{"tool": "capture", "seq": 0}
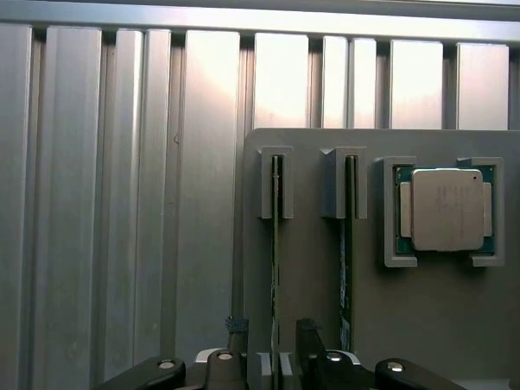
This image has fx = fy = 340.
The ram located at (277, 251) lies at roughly 0.163 meters from the camera.
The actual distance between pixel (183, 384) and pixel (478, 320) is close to 0.175 meters.
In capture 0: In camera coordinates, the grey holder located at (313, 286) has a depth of 0.185 meters.
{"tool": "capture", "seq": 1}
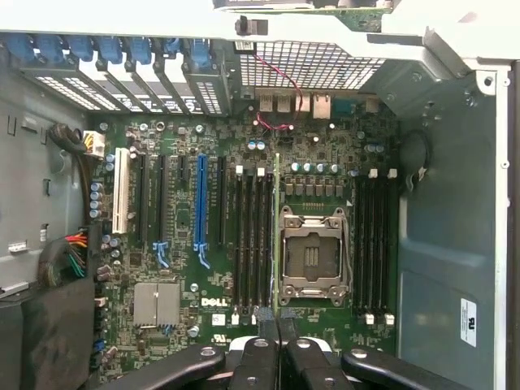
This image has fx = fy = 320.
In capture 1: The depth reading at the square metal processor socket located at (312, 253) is 0.331 meters.
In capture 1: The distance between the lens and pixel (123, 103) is 0.303 meters.
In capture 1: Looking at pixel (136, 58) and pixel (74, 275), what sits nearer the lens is pixel (136, 58).
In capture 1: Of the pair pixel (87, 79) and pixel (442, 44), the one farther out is pixel (87, 79).
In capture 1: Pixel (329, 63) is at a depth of 0.248 meters.
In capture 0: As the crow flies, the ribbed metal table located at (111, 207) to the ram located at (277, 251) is 0.099 meters.
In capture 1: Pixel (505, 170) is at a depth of 0.190 meters.
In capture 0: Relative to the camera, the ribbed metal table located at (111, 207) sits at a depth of 0.191 meters.
